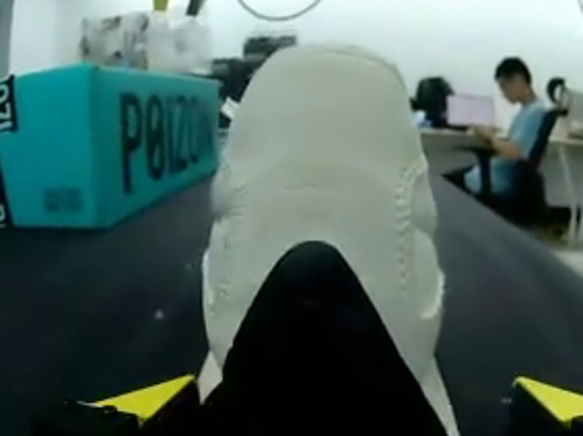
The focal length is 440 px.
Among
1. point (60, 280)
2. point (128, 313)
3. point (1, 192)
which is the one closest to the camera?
point (128, 313)

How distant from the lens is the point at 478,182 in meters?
2.085

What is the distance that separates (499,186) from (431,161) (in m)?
1.155

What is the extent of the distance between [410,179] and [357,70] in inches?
1.17

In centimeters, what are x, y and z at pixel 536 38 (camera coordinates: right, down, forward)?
(191.5, -147.3, 287.1)

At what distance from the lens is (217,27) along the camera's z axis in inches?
124.48

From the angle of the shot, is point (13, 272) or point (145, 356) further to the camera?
point (13, 272)

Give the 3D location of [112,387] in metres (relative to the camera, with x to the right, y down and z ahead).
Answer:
(-0.077, 0.070, 0.163)

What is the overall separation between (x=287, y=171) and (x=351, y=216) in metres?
0.018

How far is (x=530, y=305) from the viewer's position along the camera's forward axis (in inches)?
8.75

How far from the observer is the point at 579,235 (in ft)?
8.661

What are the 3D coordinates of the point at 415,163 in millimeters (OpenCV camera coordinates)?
(31, -14, 105)

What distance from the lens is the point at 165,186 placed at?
0.535 metres

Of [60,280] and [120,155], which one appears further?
[120,155]

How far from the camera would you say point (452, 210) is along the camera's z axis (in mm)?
463

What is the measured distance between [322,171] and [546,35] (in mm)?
3720

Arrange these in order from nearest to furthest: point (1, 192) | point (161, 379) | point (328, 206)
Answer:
point (328, 206)
point (161, 379)
point (1, 192)

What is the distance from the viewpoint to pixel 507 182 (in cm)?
203.0

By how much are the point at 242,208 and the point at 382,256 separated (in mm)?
35

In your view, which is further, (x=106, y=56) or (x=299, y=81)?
(x=106, y=56)

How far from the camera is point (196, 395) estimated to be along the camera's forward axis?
0.344 feet

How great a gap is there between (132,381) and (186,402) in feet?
0.290

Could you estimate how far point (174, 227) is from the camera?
0.408 metres
